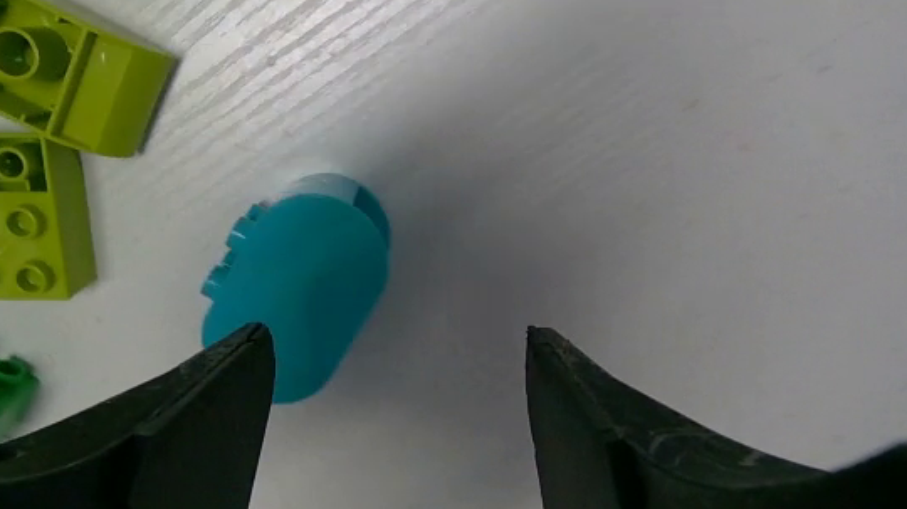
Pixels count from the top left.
In a 1x2 grid whose cells are indexed by increasing x, which cell contains the green lego near (32, 57), column 0 or column 1? Answer: column 0
After the wrist spins the camera 180 degrees about its viewing axis, where does the green lego near (32, 57) appear, right or left? Answer: right
